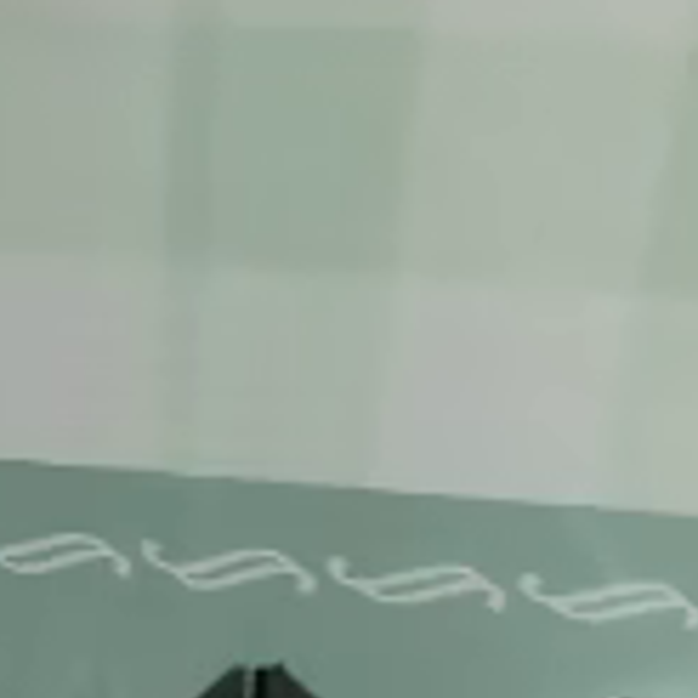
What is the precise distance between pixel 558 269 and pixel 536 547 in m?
0.057

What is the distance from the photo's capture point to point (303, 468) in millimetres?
247

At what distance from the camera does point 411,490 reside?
0.248m

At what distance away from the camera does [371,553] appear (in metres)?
0.253

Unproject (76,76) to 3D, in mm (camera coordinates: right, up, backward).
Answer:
(-46, 46, -223)

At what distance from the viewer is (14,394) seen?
24.4 centimetres

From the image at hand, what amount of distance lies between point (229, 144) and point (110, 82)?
23 millimetres

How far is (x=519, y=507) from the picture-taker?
0.817 feet

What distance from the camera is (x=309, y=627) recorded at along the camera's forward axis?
261 mm

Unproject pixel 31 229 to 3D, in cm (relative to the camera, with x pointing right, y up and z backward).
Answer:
(-5.7, 2.1, -23.1)

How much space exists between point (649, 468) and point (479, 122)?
2.85 inches

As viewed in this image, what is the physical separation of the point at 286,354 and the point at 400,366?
0.068 ft

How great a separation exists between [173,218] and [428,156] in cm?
4.5

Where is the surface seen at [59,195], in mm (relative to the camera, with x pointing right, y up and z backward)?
(-51, 27, -228)

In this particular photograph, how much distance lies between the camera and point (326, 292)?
0.233 metres

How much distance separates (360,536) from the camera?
0.252 metres

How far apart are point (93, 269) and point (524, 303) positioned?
3.03 inches

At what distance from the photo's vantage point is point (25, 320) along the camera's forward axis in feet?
0.781
